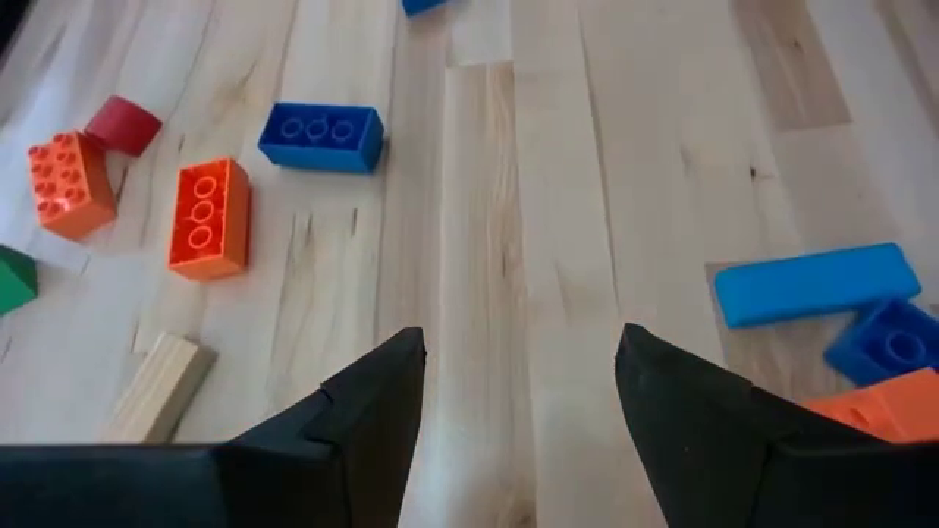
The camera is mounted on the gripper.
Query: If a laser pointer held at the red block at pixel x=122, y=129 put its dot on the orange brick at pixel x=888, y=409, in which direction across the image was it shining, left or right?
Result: right
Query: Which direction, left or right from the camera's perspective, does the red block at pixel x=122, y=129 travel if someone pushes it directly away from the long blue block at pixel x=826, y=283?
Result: left
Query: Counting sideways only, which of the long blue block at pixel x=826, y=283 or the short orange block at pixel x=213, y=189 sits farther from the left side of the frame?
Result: the long blue block
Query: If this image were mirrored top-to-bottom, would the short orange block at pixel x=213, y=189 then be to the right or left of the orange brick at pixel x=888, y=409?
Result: left
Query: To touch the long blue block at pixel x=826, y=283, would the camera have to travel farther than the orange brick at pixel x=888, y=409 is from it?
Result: yes
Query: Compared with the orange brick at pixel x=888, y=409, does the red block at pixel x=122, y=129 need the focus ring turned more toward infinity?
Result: yes
